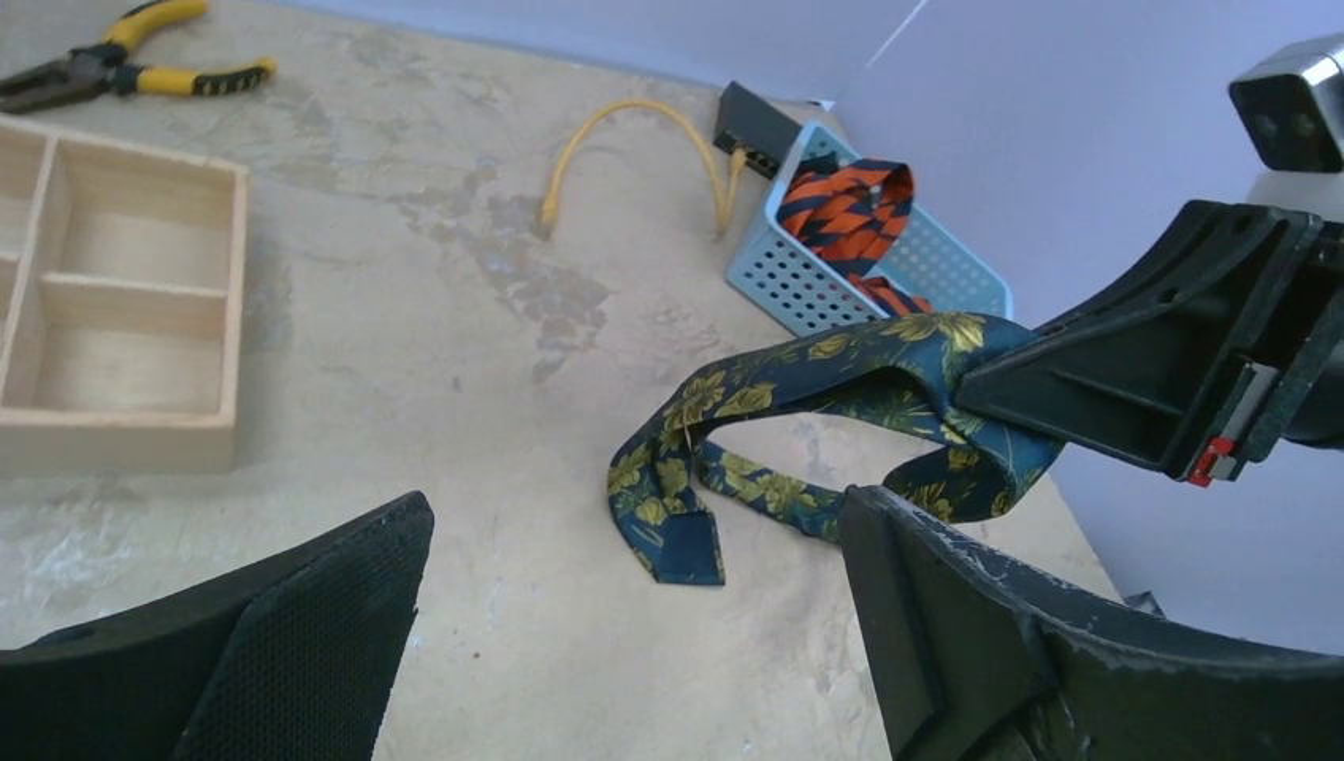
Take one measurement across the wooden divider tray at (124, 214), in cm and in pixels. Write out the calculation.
Actual size ~ 16.5 cm
Opposite edges: (124, 143), (124, 471)
Size in the image = 471 - 143 = 328 px
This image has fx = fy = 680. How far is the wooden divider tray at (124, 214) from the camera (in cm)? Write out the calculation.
Distance from the camera = focal length * actual size / size in the image = 680 * 16.5 / 328 = 34.2 cm
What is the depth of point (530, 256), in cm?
51.9
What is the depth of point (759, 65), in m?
0.83
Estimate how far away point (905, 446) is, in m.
0.65
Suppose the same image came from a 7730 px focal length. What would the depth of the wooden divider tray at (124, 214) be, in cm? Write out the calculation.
Distance from the camera = focal length * actual size / size in the image = 7730 * 16.5 / 328 = 388.9 cm
